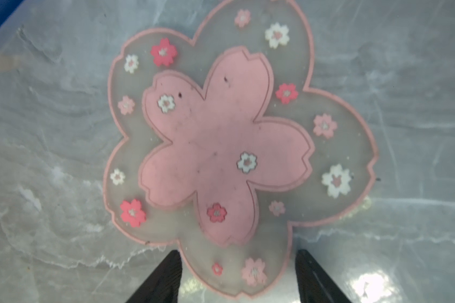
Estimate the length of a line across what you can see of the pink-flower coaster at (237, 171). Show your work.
Physical size ≈ 14.5 cm
Edge pixels: (157, 28), (288, 258)
Size in the image = √((288 − 157)² + (258 − 28)²) = 265 px
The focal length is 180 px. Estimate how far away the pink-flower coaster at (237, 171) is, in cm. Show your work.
Distance = focal length × physical size ÷ size in the image = 180 × 14.5 ÷ 265 = 9.8 cm
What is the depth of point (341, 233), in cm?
9.4
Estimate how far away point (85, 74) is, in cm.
11.9
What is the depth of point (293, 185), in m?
0.096
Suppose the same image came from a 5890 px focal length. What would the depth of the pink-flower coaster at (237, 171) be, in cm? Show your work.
Distance = focal length × physical size ÷ size in the image = 5890 × 14.5 ÷ 265 = 322.3 cm
